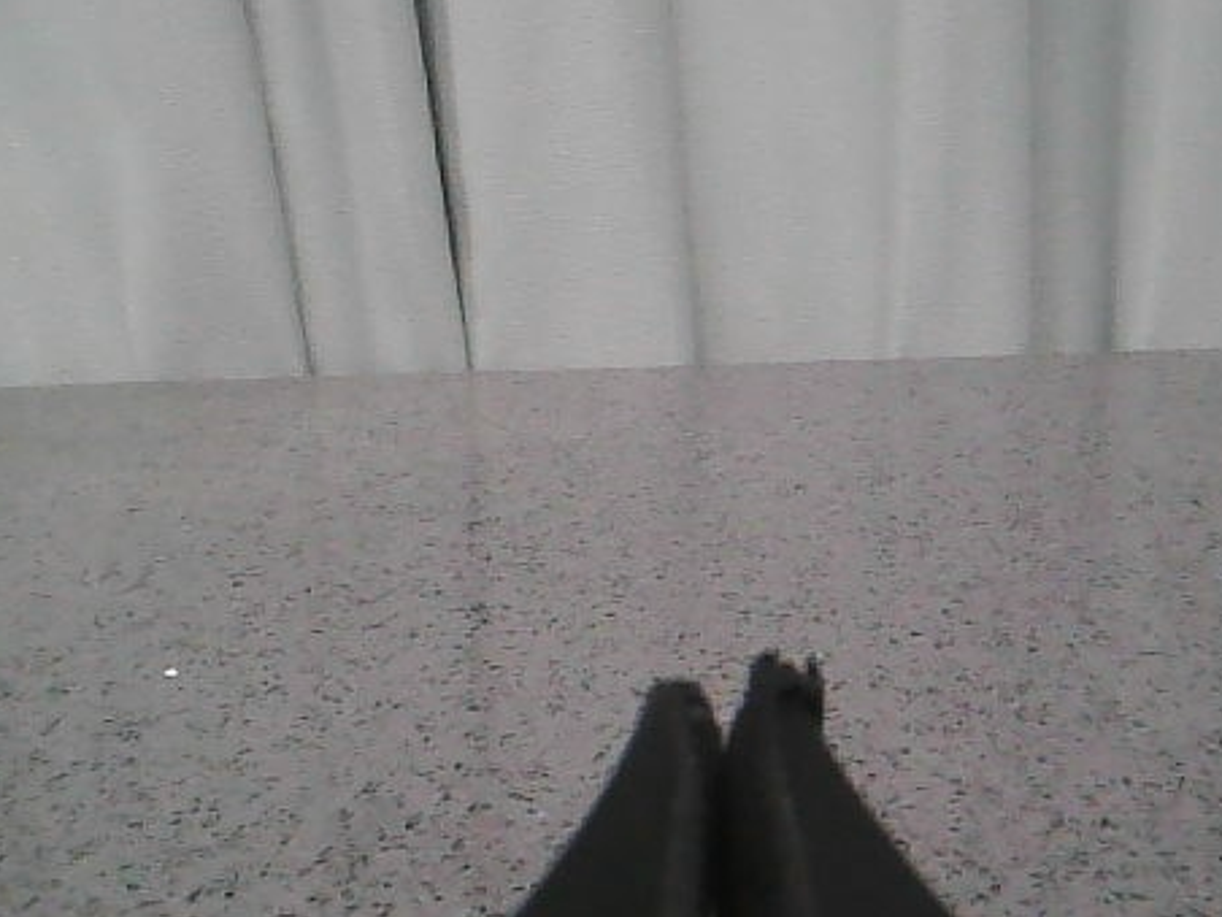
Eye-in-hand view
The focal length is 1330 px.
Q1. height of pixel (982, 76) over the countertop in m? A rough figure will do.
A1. around 0.13 metres

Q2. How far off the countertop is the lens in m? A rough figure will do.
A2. around 0.18 metres

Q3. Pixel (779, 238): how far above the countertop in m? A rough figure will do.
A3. around 0.05 metres

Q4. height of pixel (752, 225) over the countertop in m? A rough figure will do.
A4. around 0.06 metres

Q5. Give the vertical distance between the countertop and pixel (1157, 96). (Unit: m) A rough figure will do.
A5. around 0.12 metres

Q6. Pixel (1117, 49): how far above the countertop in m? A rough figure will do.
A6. around 0.14 metres

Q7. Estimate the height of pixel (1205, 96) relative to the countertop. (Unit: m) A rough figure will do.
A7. around 0.12 metres

